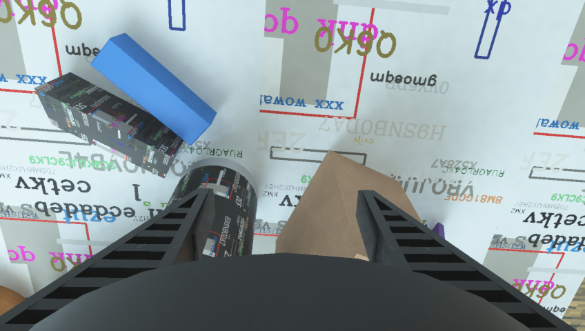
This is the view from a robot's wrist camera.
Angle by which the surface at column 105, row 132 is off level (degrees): 44 degrees
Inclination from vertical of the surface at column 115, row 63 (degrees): 90 degrees
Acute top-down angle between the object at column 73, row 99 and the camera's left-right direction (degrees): 31 degrees
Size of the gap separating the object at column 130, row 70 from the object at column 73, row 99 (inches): 0.2 inches
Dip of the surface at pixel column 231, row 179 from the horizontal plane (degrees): 90 degrees
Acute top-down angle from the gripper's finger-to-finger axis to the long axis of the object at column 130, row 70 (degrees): 44 degrees
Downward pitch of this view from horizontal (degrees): 64 degrees
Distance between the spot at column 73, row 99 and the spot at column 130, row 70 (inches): 1.7 inches
